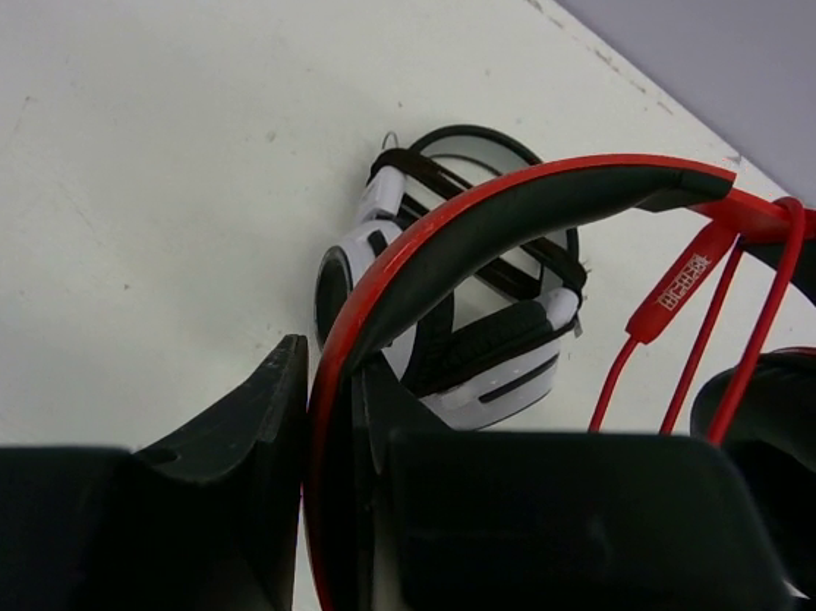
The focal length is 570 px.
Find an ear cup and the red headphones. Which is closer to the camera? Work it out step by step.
Ear cup: at (514, 328), depth ≈ 30.2 cm
Red headphones: at (538, 201), depth ≈ 13.0 cm
Comparison: 13.0 < 30.2
Closer to the camera: red headphones
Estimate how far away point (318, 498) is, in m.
0.115
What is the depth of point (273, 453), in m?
0.084
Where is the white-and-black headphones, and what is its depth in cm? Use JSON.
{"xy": [479, 372], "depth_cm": 29.3}
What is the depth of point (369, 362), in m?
0.120
